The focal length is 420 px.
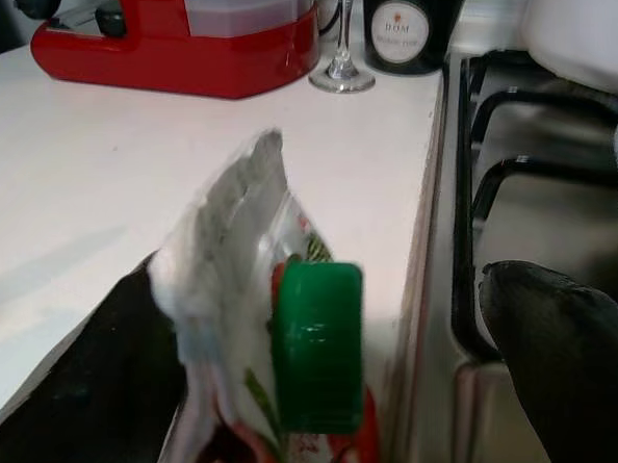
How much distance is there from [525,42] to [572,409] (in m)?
0.323

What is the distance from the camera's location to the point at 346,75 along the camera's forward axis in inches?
15.48

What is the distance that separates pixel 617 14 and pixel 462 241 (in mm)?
175

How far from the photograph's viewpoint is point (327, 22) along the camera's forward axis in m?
0.447

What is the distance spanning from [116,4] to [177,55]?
9.6 centimetres

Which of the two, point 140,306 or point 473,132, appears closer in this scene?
point 140,306

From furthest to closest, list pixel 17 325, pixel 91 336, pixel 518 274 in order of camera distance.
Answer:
pixel 17 325 > pixel 518 274 > pixel 91 336

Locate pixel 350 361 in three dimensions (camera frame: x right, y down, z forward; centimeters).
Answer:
(0.7, 2.4, 7.6)

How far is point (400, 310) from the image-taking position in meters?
0.178

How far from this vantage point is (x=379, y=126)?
328 mm

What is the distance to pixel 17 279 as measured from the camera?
19.9 centimetres

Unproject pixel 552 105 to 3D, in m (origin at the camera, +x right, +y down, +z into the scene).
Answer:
(0.165, -0.085, 0.279)

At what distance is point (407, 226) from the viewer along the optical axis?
0.741 feet

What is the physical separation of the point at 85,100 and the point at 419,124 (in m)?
0.288

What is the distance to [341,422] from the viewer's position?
3.02 inches

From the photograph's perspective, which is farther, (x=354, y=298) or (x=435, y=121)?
(x=435, y=121)

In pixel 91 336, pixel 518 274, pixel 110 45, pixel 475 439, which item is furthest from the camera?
pixel 110 45

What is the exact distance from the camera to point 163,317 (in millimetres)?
68

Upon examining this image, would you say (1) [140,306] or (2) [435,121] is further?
(2) [435,121]

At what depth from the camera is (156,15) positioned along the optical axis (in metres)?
0.339

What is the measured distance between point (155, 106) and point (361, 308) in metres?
0.334

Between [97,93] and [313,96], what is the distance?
0.196 metres

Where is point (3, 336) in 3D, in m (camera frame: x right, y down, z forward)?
(-0.125, 0.043, 0.174)
